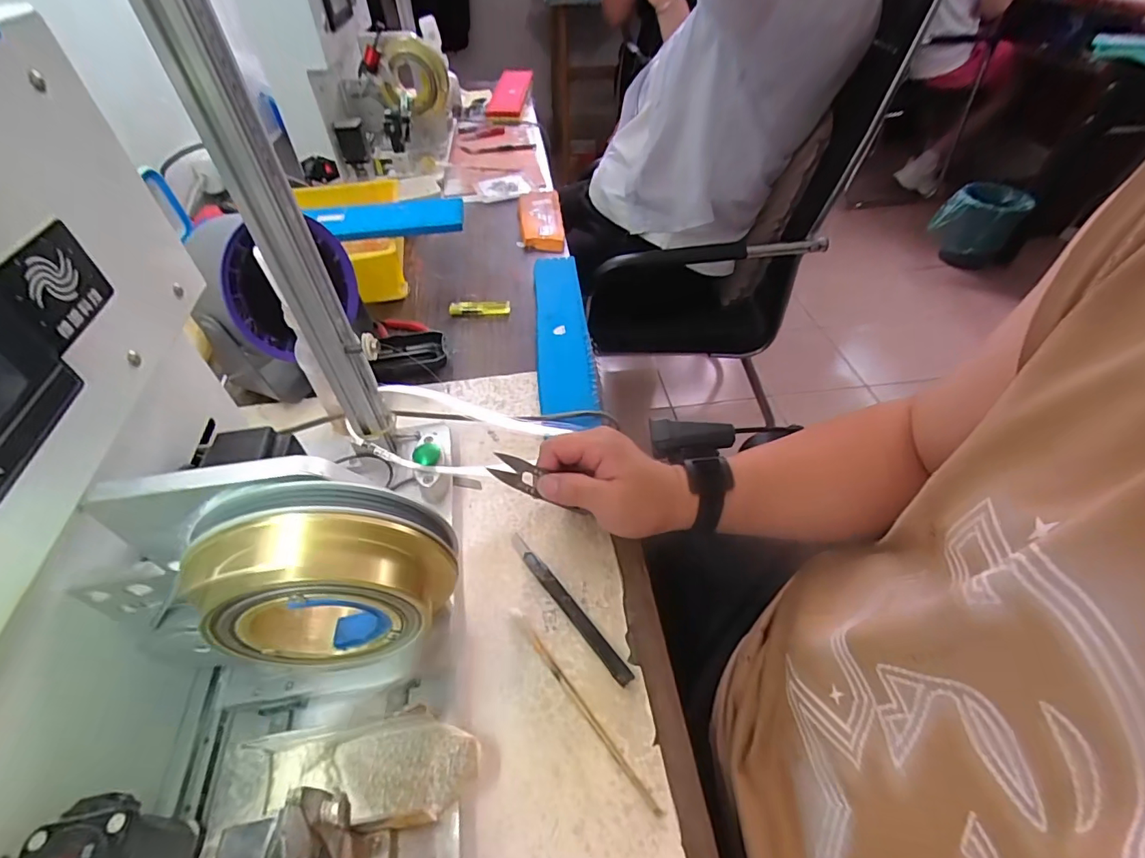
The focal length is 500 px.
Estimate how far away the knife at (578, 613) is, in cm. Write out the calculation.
Edges: (512, 537), (630, 682)
Actual size parallel to the image plane ≈ 14.5 cm
Size in the image = √((630 - 512)² + (682 - 537)²) = 187 px
Depth = focal length · actual size / size in the image = 500 · 14.5 / 187 = 38.8 cm
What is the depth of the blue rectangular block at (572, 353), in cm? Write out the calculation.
Edges: (558, 256), (571, 427)
Actual size parallel to the image plane ≈ 20.4 cm
Size in the image = √((571 - 558)² + (427 - 256)²) = 171 px
Depth = focal length · actual size / size in the image = 500 · 20.4 / 171 = 59.6 cm
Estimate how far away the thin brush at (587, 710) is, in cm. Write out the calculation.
Edges: (513, 611), (661, 816)
Actual size parallel to the image plane ≈ 17.3 cm
Size in the image = √((661 - 513)² + (816 - 611)²) = 253 px
Depth = focal length · actual size / size in the image = 500 · 17.3 / 253 = 34.2 cm
